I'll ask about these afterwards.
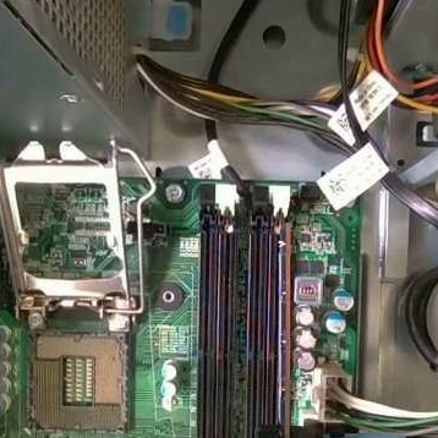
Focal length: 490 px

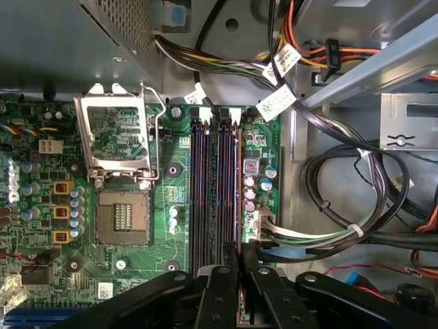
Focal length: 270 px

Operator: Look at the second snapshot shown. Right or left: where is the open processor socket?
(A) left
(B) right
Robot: (A)
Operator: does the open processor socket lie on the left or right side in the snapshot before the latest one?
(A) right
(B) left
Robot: (B)
